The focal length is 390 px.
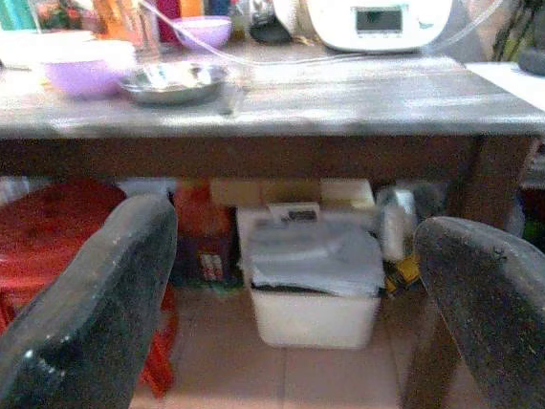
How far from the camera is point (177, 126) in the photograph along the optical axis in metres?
0.471

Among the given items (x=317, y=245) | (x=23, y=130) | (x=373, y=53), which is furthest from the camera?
(x=317, y=245)

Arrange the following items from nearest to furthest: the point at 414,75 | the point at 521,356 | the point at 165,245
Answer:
the point at 521,356, the point at 165,245, the point at 414,75

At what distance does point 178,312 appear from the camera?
1179 millimetres

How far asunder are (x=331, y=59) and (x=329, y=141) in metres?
0.376

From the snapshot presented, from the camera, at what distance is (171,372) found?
3.127 ft

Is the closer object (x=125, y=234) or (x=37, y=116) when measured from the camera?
(x=125, y=234)

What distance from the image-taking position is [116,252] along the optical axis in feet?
0.234

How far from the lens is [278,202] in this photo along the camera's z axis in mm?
1077

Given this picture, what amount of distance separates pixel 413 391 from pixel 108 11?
1.124m

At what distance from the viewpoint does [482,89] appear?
553 millimetres

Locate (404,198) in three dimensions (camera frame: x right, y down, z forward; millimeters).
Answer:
(360, -17, 1051)

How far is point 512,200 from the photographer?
513mm

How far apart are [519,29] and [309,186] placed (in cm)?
61.5

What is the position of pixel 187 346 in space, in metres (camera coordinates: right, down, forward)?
(-0.231, 0.387, 1.065)

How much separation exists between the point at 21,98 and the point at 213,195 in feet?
1.815

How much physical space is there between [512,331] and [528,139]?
476 millimetres

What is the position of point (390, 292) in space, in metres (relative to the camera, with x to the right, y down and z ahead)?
(0.335, 0.251, 1.100)

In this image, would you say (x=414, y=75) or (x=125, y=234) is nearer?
(x=125, y=234)

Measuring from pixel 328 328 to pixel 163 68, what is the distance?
2.381 ft

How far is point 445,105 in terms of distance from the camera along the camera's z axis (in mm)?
491

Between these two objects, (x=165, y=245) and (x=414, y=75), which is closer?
(x=165, y=245)

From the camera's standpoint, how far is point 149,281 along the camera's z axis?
0.269 feet
